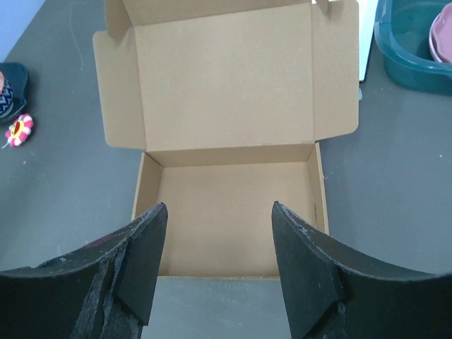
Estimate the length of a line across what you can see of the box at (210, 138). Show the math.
True span ≈ 30.4 cm
Endpoints: (106, 138), (322, 138)
Apparent span = 322 − 106 = 216 px
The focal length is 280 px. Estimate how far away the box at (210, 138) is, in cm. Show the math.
Distance from the camera = focal length × true span / apparent span = 280 × 30.4 / 216 = 39.4 cm
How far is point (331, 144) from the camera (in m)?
0.439
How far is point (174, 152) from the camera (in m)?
0.424
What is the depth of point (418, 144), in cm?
41.5
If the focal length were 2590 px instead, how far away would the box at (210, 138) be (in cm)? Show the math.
Distance from the camera = focal length × true span / apparent span = 2590 × 30.4 / 216 = 364.5 cm
